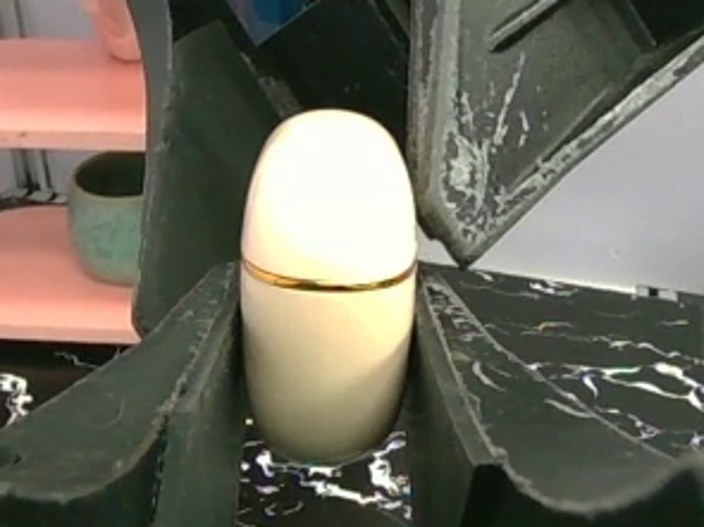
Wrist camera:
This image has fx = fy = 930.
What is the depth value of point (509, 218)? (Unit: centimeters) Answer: 14.1 centimeters
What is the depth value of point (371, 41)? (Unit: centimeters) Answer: 22.4 centimeters
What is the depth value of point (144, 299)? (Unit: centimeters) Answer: 20.0 centimeters
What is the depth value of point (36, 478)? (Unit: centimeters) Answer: 6.9 centimeters
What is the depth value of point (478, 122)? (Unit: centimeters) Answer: 14.2 centimeters
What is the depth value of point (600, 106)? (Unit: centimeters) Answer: 16.2 centimeters
